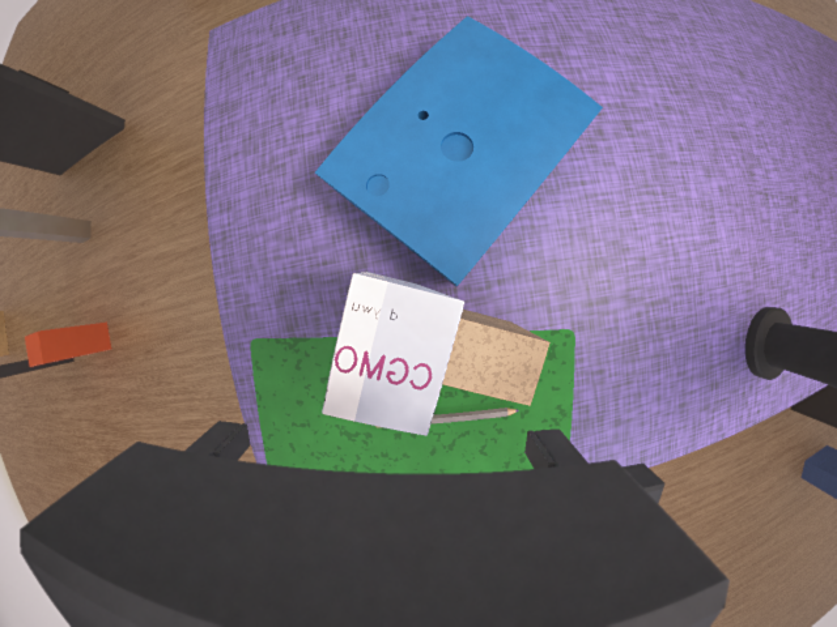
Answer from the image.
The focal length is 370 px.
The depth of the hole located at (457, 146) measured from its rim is 0.2 in.
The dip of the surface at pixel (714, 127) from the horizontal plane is 0°.
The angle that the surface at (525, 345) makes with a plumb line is 89°.
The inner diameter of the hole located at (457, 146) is 1.0 in.
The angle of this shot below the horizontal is 84°.
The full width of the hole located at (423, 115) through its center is 0.3 in.
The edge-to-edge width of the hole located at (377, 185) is 0.7 in.
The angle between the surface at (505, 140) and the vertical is 90°.
